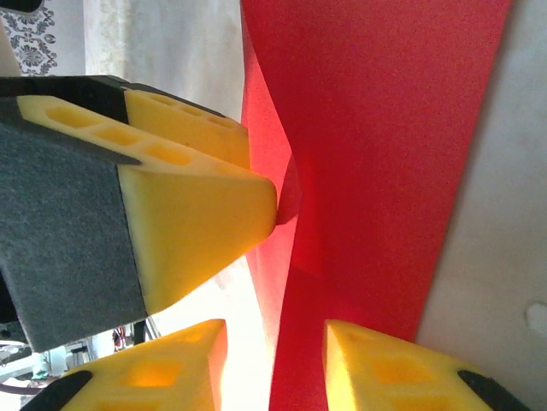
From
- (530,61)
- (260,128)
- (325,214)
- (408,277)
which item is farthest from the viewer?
(260,128)

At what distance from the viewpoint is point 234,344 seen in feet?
0.559

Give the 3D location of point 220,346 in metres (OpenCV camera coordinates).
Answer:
(-0.013, 0.034, 0.083)

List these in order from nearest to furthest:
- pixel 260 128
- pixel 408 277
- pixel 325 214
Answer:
pixel 408 277 → pixel 325 214 → pixel 260 128

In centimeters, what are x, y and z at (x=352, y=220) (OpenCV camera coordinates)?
(2.3, 0.3, 9.9)

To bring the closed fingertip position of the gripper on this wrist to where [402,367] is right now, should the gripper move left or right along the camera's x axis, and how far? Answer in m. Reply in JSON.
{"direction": "right", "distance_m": 0.027}

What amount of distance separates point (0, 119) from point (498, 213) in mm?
98

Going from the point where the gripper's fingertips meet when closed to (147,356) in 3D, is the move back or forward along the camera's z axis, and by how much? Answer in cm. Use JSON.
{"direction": "back", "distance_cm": 2.2}

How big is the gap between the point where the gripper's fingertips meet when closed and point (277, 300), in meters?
0.042

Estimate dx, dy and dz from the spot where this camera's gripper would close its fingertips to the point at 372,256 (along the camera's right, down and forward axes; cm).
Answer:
(2.7, -2.2, 0.0)

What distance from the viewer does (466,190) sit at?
0.236 ft

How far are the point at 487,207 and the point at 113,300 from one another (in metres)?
0.082

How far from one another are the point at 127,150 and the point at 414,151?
66 mm

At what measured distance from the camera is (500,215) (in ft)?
0.219

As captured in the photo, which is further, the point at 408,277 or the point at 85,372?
the point at 408,277

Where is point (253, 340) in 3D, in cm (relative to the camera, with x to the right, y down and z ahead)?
(-0.9, 6.0, 15.4)

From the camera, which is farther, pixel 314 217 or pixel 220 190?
pixel 314 217

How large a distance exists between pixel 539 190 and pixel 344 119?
0.170 ft

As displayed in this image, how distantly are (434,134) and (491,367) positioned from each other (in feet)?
0.170

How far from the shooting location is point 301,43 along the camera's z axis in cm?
11.0

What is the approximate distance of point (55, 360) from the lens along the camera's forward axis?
3.723 feet

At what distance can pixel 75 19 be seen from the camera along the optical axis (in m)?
0.521

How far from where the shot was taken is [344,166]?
0.099 m

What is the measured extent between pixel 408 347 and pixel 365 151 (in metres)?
0.050

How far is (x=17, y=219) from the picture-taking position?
6.6 cm

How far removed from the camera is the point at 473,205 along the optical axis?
0.071 meters
